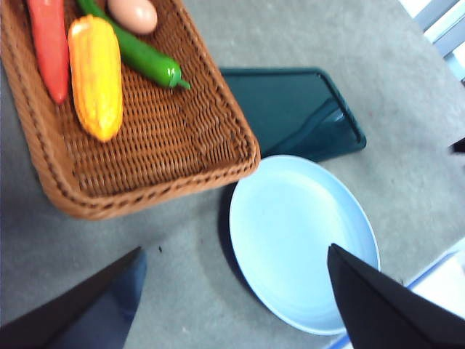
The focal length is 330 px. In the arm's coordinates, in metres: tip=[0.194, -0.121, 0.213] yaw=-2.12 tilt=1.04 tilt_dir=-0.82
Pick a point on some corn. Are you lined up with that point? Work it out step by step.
Corn: at (96, 76)
Going straight down, the gripper lands at: (140, 341)
Offset right in the image ≈ -0.087 m
Offset up in the image ≈ 0.199 m
Image right, in the arm's axes = (cos(yaw), sin(yaw)) = (cos(-2.12), sin(-2.12)) = (-0.522, -0.853)
Image up, in the arm's axes = (-sin(yaw), cos(yaw)) = (0.853, -0.522)
Move = offset right × image right + offset up × image up = -0.087 × (-0.522, -0.853) + 0.199 × (0.853, -0.522) = (0.215, -0.030) m
Target = tip + move = (0.194, -0.121) + (0.215, -0.030) = (0.409, -0.151) m
Length of the move = √(0.215² + (-0.030)²) = 0.217 m
Lined up (within 0.02 m)? 0.217 ≥ 0.02, so no
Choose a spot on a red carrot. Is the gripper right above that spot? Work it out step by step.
Red carrot: at (46, 43)
Going straight down, the gripper lands at: (140, 341)
Offset right in the image ≈ -0.138 m
Offset up in the image ≈ 0.230 m
Image right, in the arm's axes = (cos(yaw), sin(yaw)) = (cos(-2.12), sin(-2.12)) = (-0.522, -0.853)
Image up, in the arm's axes = (-sin(yaw), cos(yaw)) = (0.853, -0.522)
Move = offset right × image right + offset up × image up = -0.138 × (-0.522, -0.853) + 0.230 × (0.853, -0.522) = (0.268, -0.002) m
Target = tip + move = (0.194, -0.121) + (0.268, -0.002) = (0.462, -0.123) m
Length of the move = √(0.268² + (-0.002)²) = 0.268 m
Lined up (within 0.02 m)? 0.268 ≥ 0.02, so no
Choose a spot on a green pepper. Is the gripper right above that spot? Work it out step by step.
Green pepper: at (139, 54)
Going straight down, the gripper lands at: (140, 341)
Offset right in the image ≈ -0.058 m
Offset up in the image ≈ 0.271 m
Image right, in the arm's axes = (cos(yaw), sin(yaw)) = (cos(-2.12), sin(-2.12)) = (-0.522, -0.853)
Image up, in the arm's axes = (-sin(yaw), cos(yaw)) = (0.853, -0.522)
Move = offset right × image right + offset up × image up = -0.058 × (-0.522, -0.853) + 0.271 × (0.853, -0.522) = (0.261, -0.092) m
Target = tip + move = (0.194, -0.121) + (0.261, -0.092) = (0.455, -0.213) m
Length of the move = √(0.261² + (-0.092)²) = 0.277 m
Lined up (within 0.02 m)? 0.277 ≥ 0.02, so no
